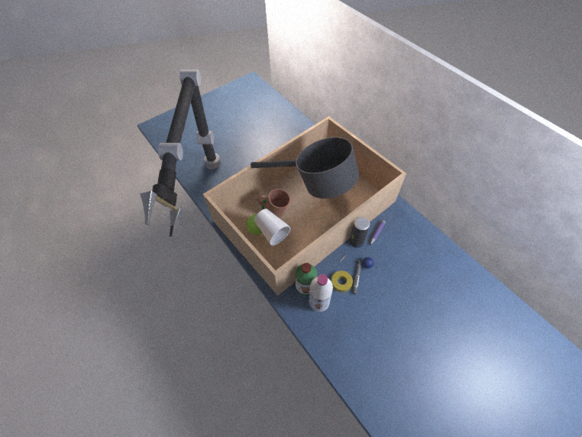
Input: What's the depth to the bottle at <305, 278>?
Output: About 1.07 m from the camera.
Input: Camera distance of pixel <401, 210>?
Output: I'd estimate 1.35 m.
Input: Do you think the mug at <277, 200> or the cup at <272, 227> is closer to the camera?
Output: It's the cup.
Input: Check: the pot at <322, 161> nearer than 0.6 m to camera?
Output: no
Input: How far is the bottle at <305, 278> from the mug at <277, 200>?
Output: About 0.39 m apart.
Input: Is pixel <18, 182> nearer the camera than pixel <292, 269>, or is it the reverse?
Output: Closer: pixel <292, 269>
